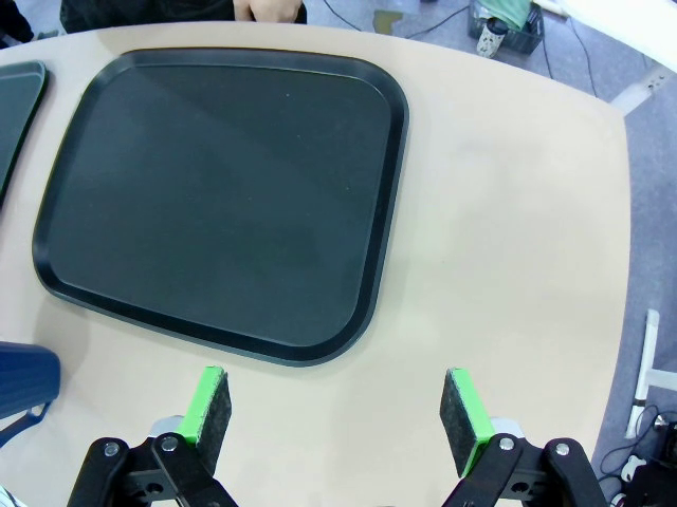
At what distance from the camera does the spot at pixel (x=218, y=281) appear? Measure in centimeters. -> 30
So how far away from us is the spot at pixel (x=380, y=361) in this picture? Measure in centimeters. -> 29
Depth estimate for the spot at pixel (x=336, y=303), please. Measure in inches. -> 12
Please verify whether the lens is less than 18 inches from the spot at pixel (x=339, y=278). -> Yes.
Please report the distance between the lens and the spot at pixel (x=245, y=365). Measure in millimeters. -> 296
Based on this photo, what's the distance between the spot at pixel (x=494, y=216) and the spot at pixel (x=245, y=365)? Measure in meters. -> 0.24
